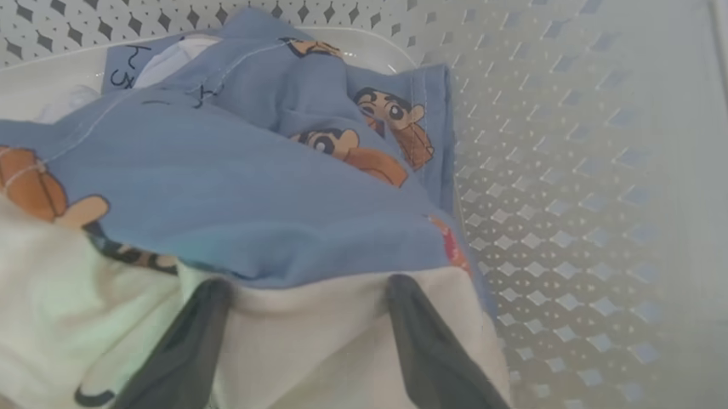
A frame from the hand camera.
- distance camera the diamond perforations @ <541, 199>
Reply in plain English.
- The distance between the lens and the diamond perforations @ <541, 199> is 168mm.
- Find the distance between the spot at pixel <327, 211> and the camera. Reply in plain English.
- The spot at pixel <327, 211> sits 94mm from the camera.
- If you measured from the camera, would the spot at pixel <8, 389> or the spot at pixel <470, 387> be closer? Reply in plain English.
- Between the spot at pixel <8, 389> and the spot at pixel <470, 387>, the one that comes first in depth is the spot at pixel <470, 387>.
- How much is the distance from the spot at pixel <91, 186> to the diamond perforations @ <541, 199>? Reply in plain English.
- As the crow flies, the spot at pixel <91, 186> to the diamond perforations @ <541, 199> is 151mm.
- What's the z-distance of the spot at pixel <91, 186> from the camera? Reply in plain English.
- Along the camera's viewing axis, the spot at pixel <91, 186> is 89mm out.
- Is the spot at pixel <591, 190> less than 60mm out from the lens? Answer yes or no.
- No.
